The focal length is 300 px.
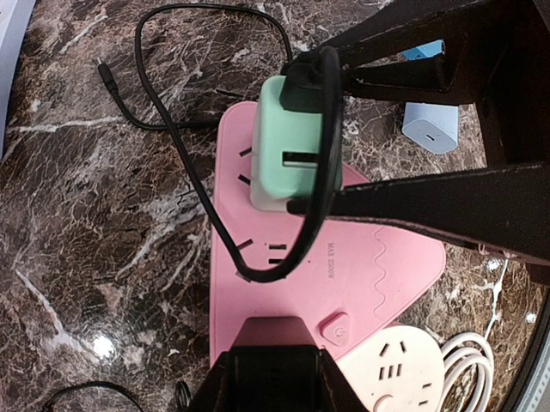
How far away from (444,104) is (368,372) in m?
0.136

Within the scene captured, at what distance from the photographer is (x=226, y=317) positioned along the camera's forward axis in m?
0.122

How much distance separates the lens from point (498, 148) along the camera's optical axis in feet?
0.271

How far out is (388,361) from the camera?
13.7 centimetres

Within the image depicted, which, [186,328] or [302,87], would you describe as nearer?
[302,87]

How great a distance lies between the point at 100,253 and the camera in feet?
0.450

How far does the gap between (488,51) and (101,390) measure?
0.754 ft

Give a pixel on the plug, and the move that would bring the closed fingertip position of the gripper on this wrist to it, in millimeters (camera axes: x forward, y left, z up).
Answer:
(288, 164), offset (-8, -4, 66)

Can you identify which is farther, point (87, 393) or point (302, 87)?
point (87, 393)

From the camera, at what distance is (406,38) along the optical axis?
67mm

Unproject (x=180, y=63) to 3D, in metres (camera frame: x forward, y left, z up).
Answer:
(0.164, 0.055, 0.090)

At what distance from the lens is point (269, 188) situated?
0.275 ft

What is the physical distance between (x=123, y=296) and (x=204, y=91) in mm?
125

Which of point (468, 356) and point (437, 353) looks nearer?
point (437, 353)

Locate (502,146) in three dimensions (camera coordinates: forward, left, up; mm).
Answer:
(79, -83, 21)

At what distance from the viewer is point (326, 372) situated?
0.244 feet

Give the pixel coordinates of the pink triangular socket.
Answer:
[378, 267]

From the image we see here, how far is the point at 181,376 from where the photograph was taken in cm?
13.7

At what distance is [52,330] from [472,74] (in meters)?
0.227
